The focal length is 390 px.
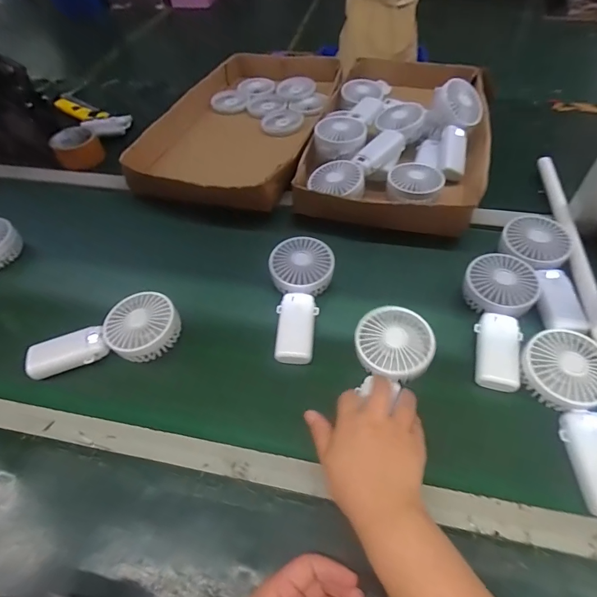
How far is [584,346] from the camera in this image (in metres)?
0.426

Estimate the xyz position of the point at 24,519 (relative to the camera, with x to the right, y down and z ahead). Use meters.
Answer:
(-0.259, 0.209, 0.365)

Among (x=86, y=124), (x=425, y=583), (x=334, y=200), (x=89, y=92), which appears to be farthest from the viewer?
(x=89, y=92)

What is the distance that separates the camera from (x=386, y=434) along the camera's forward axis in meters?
0.349

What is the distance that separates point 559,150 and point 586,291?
0.372m

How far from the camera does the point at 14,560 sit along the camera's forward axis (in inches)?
13.66

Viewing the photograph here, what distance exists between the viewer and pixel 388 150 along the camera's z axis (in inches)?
24.60

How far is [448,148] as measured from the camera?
0.655 meters

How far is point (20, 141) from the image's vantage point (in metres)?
0.766

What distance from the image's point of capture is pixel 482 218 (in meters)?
0.574

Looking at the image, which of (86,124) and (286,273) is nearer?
(286,273)

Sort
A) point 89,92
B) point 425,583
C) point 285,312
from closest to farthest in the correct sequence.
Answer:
point 425,583 → point 285,312 → point 89,92

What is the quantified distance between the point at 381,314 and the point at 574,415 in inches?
8.65

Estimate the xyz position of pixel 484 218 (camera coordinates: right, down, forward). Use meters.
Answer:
(0.277, -0.119, 0.574)

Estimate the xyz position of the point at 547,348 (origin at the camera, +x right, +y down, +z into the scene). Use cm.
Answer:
(27.5, 5.5, 42.6)

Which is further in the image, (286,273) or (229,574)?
(286,273)

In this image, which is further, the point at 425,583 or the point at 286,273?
the point at 286,273

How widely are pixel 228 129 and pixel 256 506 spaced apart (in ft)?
2.436

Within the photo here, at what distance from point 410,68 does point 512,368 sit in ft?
2.285

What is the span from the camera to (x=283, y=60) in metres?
0.942

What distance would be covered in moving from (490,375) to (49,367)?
0.508 m

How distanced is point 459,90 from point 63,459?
2.562ft

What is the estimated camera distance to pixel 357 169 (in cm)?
61.2
